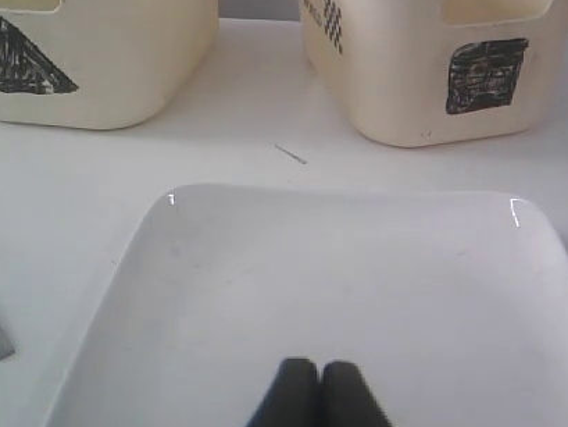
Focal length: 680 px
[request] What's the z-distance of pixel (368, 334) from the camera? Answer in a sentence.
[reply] It's 35.6 centimetres away.
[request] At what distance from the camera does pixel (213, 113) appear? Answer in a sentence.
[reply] I'd estimate 57.4 centimetres.
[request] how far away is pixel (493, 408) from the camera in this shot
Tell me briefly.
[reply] 31.4 centimetres from the camera.
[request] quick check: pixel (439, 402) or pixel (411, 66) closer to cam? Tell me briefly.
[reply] Pixel (439, 402), I think.
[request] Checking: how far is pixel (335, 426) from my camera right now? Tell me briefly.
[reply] About 9.1 centimetres.
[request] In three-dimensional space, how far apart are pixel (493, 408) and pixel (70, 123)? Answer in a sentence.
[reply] The distance is about 38.7 centimetres.
